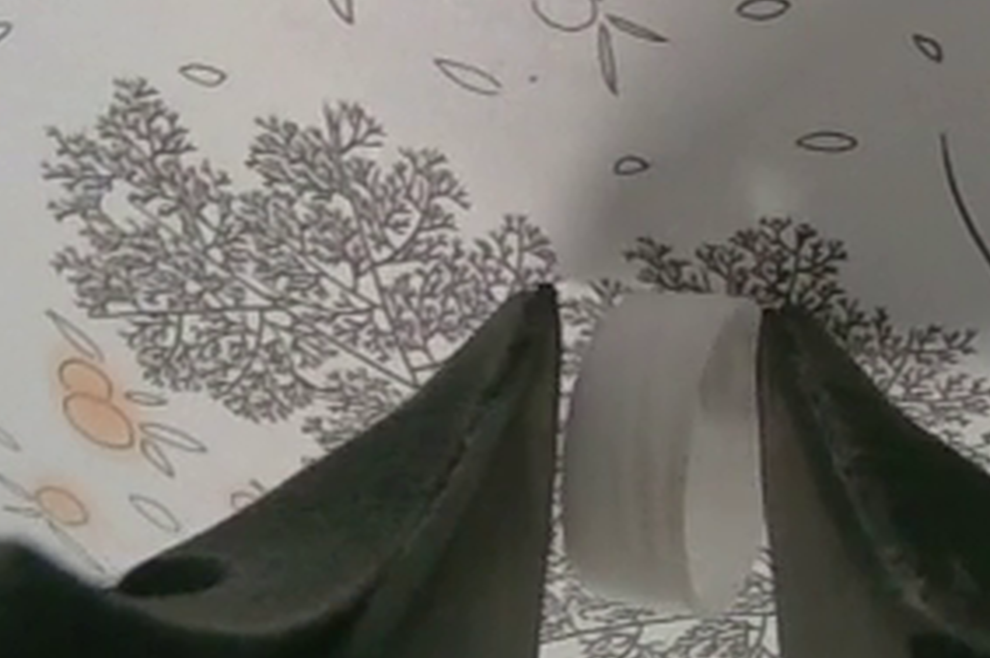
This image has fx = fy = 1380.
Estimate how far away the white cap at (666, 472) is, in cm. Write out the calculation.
Real size: about 3.3 cm
Opposite edges: (659, 611), (676, 297)
Apparent size = sqrt((676 - 659)^2 + (611 - 297)^2) = 314 px
Depth = focal length * real size / apparent size = 1380 * 3.3 / 314 = 14.5 cm
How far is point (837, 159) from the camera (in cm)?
13.8
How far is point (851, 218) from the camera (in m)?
0.141
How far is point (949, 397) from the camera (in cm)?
15.0
